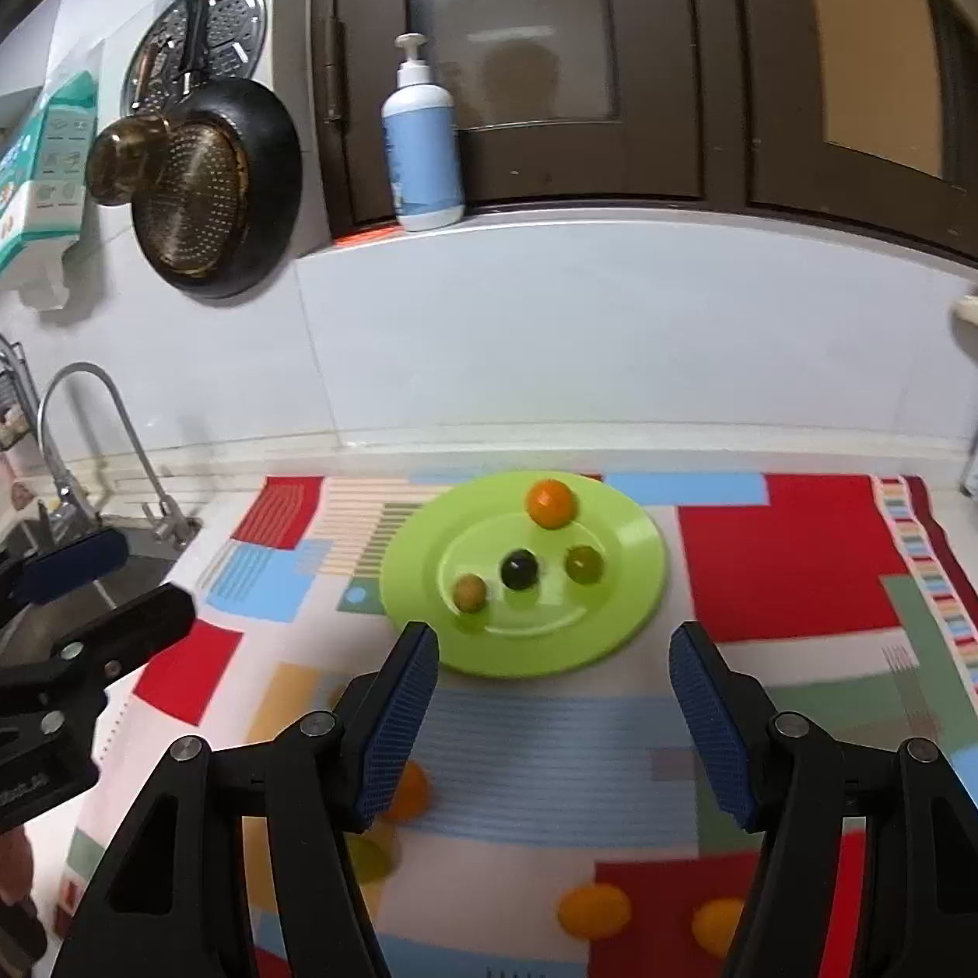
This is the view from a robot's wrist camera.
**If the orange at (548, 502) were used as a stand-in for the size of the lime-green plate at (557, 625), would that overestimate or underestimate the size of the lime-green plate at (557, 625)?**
underestimate

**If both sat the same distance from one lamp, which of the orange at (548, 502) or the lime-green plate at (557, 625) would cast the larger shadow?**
the lime-green plate

